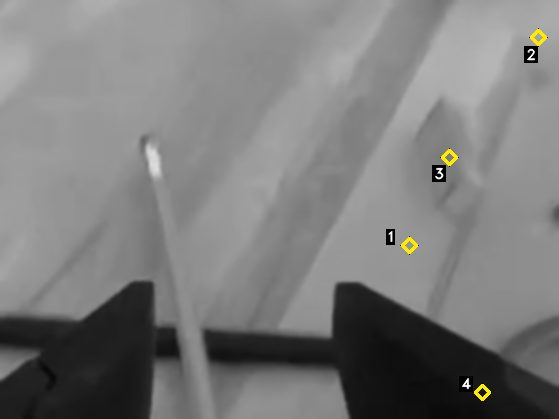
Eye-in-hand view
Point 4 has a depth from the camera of 7.0 cm.
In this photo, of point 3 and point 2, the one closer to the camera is point 3.
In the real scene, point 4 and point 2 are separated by 31.9 cm, point to point.
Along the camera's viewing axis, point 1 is 24.6 cm out.
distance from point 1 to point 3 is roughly 4.2 cm
